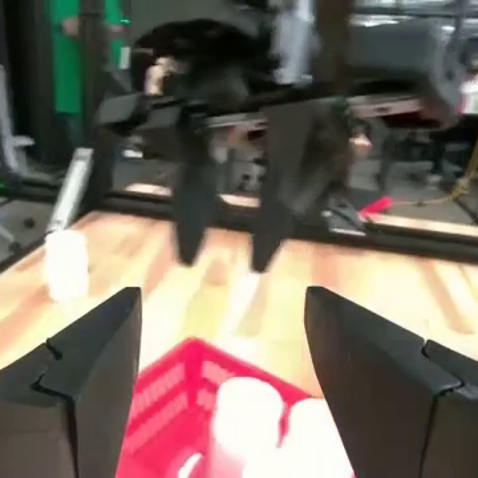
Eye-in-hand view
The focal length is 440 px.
Width across the white bottle located at (x=67, y=250), please. Answer in cm. Number only.
4.4
The white bottle located at (x=67, y=250) length? Answer in cm. Number only.
7.5
Would you say the basket or the white bottle located at (x=67, y=250) is farther from the camera?
white bottle
